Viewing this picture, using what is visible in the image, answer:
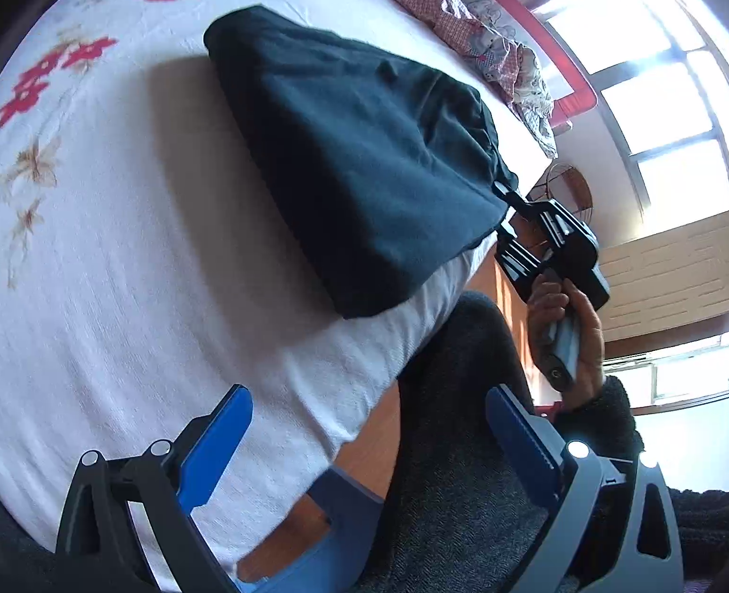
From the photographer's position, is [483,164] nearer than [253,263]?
No

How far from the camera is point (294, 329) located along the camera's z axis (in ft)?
0.439

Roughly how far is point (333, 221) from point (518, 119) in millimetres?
878

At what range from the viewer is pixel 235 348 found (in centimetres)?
11.4

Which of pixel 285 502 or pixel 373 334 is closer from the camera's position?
pixel 285 502

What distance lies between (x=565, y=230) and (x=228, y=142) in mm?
323

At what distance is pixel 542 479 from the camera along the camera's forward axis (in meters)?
0.058

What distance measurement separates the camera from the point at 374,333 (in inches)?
6.37

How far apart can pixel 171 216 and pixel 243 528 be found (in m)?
0.145

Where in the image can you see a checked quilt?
(501,51)

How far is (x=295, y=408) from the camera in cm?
12.3

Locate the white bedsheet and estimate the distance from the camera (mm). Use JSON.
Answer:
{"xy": [131, 256], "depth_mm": 95}

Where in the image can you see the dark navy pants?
(358, 161)

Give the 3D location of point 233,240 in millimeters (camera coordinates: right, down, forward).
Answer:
(-62, -27, 128)

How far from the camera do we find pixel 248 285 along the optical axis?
0.414 ft

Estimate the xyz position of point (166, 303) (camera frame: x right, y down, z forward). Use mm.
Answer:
(-81, 2, 101)

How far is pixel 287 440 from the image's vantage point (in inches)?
4.57

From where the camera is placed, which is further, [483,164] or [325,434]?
[483,164]

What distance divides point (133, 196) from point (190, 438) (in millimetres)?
111

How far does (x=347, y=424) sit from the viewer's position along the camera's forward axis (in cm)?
13.8
